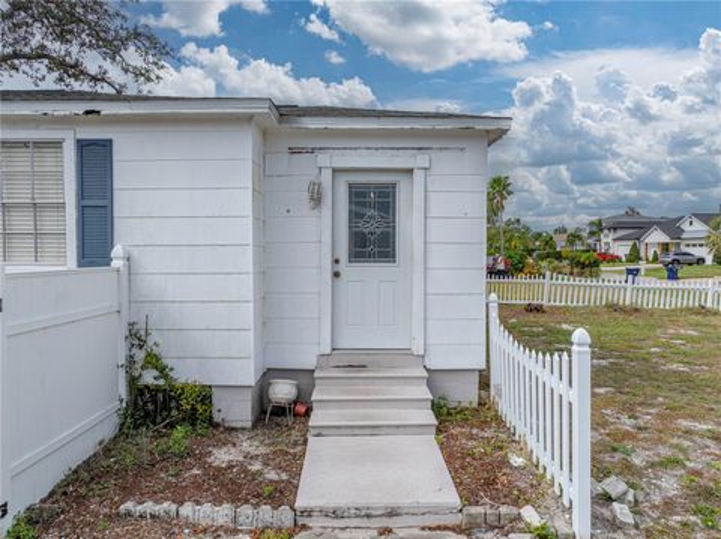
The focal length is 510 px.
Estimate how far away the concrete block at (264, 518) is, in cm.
313.5
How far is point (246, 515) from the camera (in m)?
3.127
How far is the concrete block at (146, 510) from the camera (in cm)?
317.2
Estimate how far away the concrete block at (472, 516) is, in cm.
312.3
